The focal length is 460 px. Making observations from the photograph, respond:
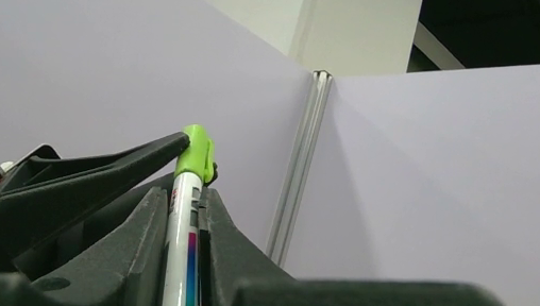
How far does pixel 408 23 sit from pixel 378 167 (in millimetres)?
1196

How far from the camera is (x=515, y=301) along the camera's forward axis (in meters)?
0.679

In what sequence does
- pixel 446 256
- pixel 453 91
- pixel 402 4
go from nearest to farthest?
1. pixel 446 256
2. pixel 453 91
3. pixel 402 4

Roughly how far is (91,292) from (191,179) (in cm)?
8.3

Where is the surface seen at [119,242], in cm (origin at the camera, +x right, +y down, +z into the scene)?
(-3.2, 1.9, 9.4)

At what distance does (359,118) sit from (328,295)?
0.935 metres

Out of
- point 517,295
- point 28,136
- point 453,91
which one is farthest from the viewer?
point 453,91

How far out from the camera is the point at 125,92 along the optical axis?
0.703 metres

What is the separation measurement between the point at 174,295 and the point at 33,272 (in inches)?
3.83

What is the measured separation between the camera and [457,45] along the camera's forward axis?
313.7cm

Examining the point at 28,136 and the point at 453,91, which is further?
the point at 453,91

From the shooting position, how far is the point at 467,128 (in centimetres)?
80.4

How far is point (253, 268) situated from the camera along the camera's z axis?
0.085 metres

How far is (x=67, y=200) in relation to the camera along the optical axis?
157 mm

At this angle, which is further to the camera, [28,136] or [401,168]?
[401,168]

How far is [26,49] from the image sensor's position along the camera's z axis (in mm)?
594

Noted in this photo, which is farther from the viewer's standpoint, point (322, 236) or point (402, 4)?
point (402, 4)

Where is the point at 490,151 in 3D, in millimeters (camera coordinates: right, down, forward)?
(338, -3, 766)

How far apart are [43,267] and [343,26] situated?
1.548 meters

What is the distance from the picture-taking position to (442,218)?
77.7 centimetres

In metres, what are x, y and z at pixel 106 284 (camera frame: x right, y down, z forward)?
(-0.026, 0.021, 0.071)

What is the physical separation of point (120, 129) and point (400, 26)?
1435 mm

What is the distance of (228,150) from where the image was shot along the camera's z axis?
0.856 meters
